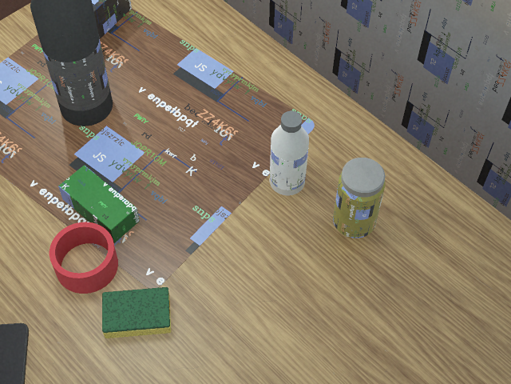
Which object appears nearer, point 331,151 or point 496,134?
point 331,151

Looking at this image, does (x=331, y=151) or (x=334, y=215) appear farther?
(x=331, y=151)

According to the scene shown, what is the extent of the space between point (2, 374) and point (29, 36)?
2.092 ft

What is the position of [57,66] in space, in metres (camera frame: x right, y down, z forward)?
(-0.300, -0.190, 1.274)

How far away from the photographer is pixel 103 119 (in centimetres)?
139.8

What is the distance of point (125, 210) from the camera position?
1.255 m

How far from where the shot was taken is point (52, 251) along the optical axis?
1205mm

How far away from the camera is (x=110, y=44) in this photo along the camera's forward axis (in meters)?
1.493

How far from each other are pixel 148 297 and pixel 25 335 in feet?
0.582

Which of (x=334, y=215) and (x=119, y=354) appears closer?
(x=119, y=354)

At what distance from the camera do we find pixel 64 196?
1.293 m

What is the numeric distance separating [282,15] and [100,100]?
0.598 meters

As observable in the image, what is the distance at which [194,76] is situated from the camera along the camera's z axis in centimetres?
145.3

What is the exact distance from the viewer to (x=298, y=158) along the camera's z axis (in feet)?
4.068

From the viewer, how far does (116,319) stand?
117.2 centimetres

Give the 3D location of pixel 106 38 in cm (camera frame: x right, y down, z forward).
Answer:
(-26.6, -27.4, 150.1)

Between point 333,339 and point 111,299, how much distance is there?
1.044ft
